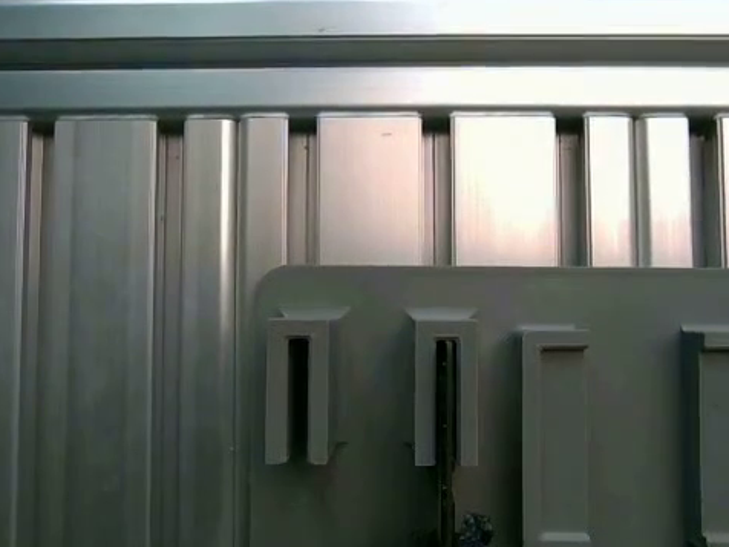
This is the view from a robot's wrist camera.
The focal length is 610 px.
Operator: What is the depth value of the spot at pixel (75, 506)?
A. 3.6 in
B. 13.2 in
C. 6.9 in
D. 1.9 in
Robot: C.
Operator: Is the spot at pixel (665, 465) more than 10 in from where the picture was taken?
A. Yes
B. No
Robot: B.
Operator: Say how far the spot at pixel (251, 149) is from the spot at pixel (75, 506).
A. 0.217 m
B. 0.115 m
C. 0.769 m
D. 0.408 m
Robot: B.
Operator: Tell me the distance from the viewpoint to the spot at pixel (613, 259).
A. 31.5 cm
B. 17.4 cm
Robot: B.
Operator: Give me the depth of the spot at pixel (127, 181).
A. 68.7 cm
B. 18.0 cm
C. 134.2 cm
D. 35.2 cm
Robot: B.
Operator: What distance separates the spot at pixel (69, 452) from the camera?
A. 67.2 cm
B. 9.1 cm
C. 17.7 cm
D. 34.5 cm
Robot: C.
